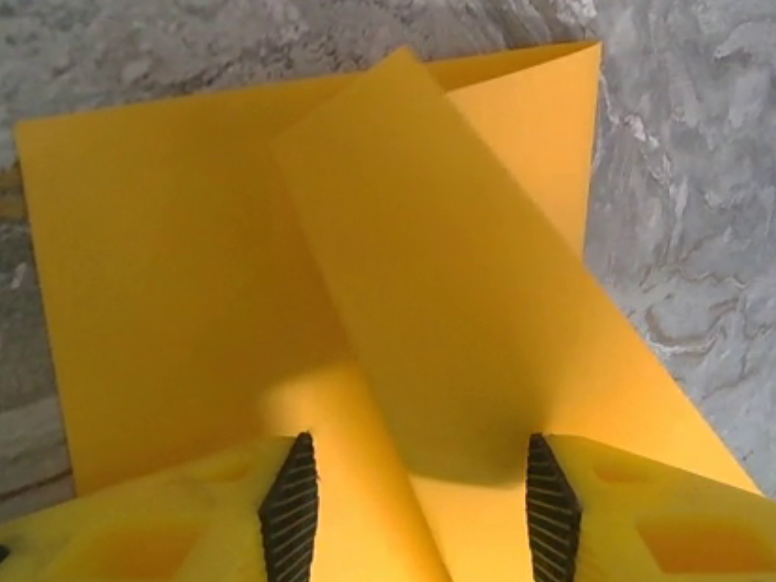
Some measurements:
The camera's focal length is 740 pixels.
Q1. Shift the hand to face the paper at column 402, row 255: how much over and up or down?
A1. 0.2 centimetres to the left, 2.6 centimetres up

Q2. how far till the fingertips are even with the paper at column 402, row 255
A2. 1.0 centimetres

